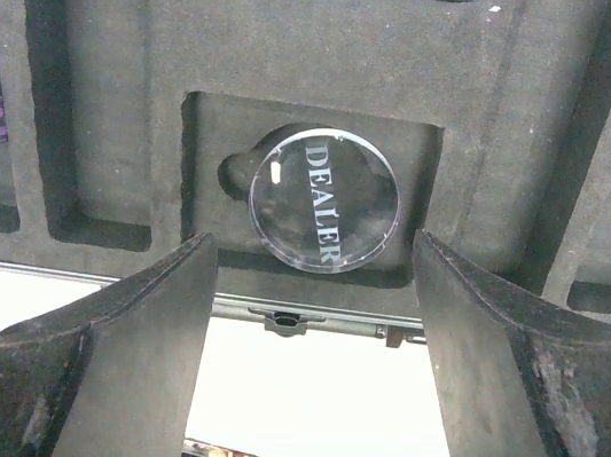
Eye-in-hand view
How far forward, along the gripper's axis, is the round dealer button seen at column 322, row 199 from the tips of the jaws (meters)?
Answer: Still 0.029 m.
